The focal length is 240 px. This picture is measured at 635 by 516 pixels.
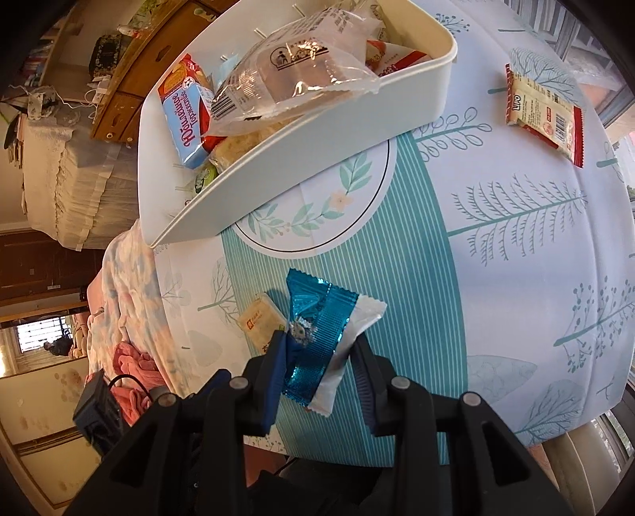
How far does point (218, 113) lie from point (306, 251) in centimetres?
14.0

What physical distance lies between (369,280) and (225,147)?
180 millimetres

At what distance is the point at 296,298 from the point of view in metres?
0.117

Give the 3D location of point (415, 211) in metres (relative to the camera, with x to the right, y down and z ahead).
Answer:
(0.075, -0.048, 0.174)

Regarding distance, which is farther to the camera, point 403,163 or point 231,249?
point 231,249

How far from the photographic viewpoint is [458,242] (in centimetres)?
16.1

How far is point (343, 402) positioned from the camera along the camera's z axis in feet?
0.722

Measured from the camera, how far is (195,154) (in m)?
0.202

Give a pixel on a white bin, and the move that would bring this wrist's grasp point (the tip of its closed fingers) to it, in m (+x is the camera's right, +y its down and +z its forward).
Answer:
(317, 131), offset (-0.001, -0.121, -0.001)

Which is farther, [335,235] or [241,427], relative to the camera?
[335,235]

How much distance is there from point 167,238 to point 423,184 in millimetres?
233

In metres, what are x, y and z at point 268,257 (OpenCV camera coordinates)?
(-0.050, -0.016, 0.240)

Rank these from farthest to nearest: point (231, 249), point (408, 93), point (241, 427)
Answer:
point (231, 249)
point (408, 93)
point (241, 427)

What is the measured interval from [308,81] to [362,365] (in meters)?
0.125

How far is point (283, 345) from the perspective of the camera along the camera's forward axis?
0.103 metres

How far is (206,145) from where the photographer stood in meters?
0.197

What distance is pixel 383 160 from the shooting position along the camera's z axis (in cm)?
17.9

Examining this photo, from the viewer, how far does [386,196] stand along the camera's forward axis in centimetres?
18.2
